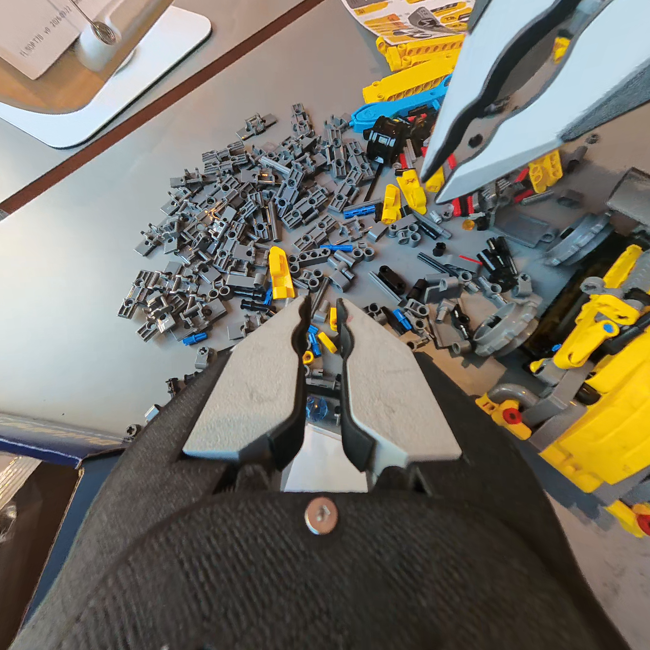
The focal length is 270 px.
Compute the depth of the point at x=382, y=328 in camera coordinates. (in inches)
4.2 inches.
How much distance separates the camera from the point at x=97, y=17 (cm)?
17.9 centimetres.
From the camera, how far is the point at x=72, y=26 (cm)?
17.8 centimetres.
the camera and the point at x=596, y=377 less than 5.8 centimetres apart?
Nope.
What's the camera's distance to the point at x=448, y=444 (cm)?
6.6 centimetres.
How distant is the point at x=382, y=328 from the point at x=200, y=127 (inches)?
11.0 inches.
